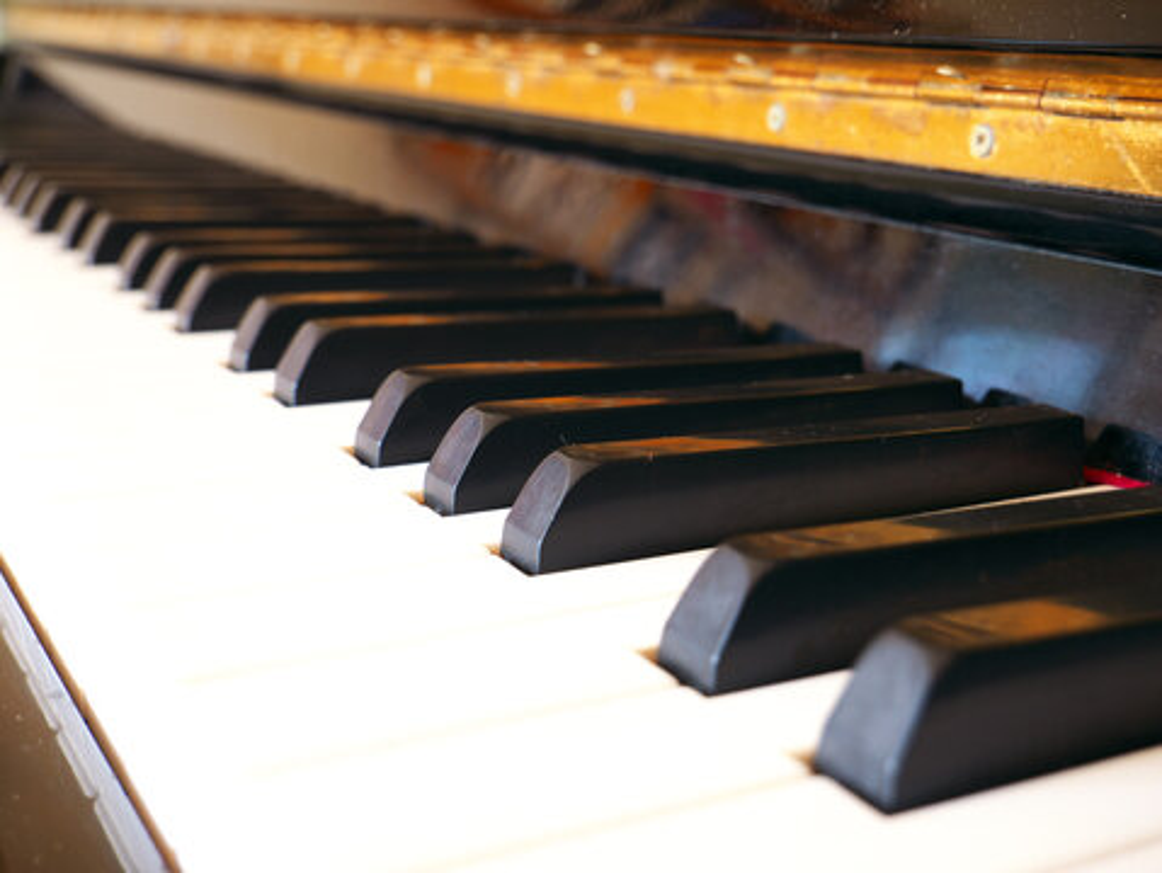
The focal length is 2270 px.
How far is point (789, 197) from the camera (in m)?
0.352
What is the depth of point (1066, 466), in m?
0.294
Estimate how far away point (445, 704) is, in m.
0.230
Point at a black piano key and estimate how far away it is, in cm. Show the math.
Location: (779, 483)
Edge pixels: (508, 517), (1080, 440)
Apparent span = √((1080 − 508)² + (517 − 440)²) = 577 px
Real span ≈ 7.0 cm
Distance = focal length × real span ÷ apparent span = 2270 × 7.0 ÷ 577 = 27.5 cm
